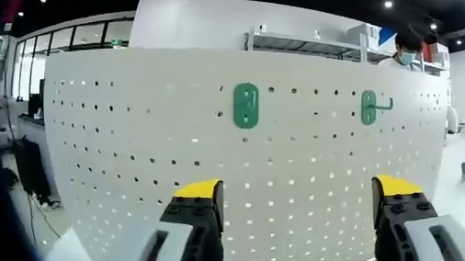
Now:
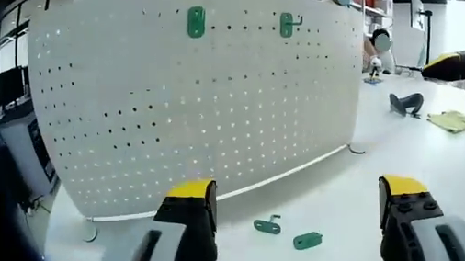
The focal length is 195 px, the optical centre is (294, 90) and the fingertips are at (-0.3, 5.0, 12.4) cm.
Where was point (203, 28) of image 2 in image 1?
[258, 113]
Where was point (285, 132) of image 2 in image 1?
[356, 221]
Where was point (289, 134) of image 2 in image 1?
[360, 223]
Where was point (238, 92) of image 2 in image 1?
[301, 179]
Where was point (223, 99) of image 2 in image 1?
[280, 187]
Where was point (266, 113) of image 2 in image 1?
[337, 201]
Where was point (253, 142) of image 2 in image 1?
[314, 236]
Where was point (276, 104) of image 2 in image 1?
[350, 190]
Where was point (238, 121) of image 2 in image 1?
[298, 213]
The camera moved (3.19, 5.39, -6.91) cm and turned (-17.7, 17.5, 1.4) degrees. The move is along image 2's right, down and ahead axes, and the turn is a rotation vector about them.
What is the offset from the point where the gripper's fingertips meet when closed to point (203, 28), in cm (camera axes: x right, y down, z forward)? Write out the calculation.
Match in image 1: (258, 113)
Lens distortion: too large to triangulate
Estimated depth ≈ 24.4 cm
Right of the camera ≈ -12.9 cm
Down from the camera ≈ -8.8 cm
Offset = (right, down, depth) − fingertips = (-12.9, -8.8, 24.4) − (-0.3, 5.0, 12.4) = (-12.6, -13.8, 12.0) cm
Is that point where the fingertips would close? no
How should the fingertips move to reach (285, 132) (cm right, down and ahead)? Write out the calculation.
Match in image 1: (356, 221)
Lens distortion: too large to triangulate
Estimated depth ≈ 37.8 cm
Right of the camera ≈ -1.8 cm
Down from the camera ≈ 8.4 cm
Offset = (right, down, depth) − fingertips = (-1.8, 8.4, 37.8) − (-0.3, 5.0, 12.4) = (-1.5, 3.4, 25.4) cm
Is that point where the fingertips would close? no
